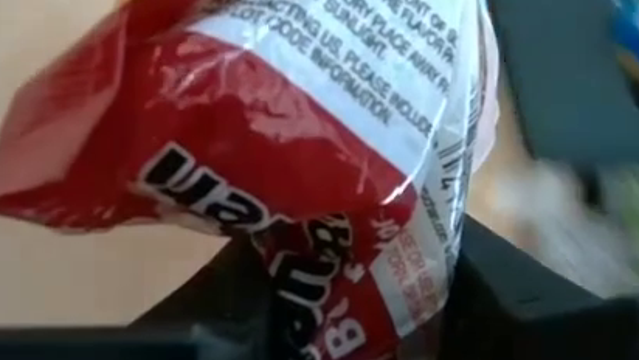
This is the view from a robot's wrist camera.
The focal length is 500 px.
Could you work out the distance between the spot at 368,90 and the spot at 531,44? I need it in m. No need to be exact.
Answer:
approx. 0.33 metres
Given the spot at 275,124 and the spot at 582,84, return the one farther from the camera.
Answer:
the spot at 582,84
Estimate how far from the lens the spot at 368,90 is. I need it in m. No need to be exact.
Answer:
approx. 0.06 metres
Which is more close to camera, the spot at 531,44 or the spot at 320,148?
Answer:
the spot at 320,148
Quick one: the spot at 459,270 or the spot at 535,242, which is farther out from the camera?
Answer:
the spot at 535,242
